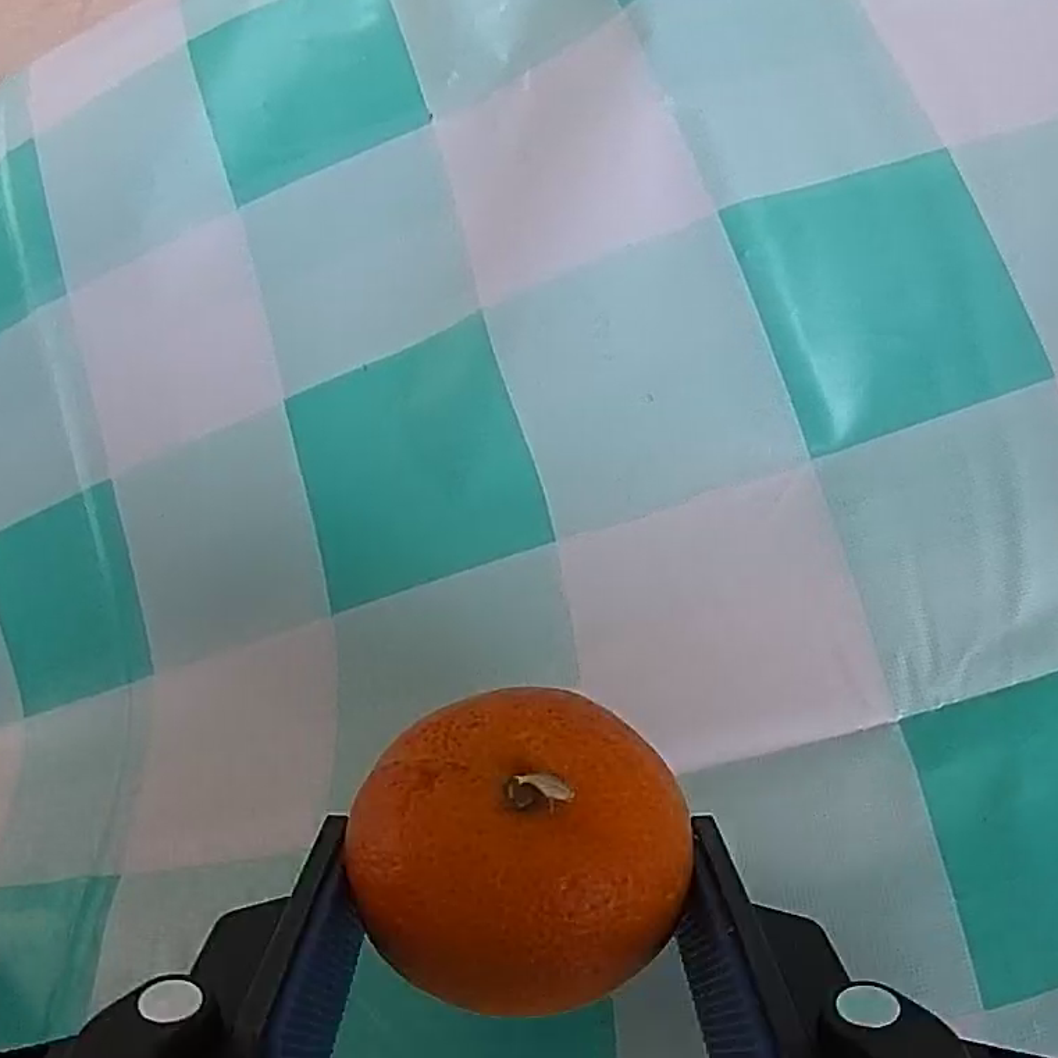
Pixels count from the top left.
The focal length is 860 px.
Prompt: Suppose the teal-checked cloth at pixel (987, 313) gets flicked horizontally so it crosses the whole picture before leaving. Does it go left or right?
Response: left

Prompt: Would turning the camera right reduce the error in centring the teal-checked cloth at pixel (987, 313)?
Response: yes

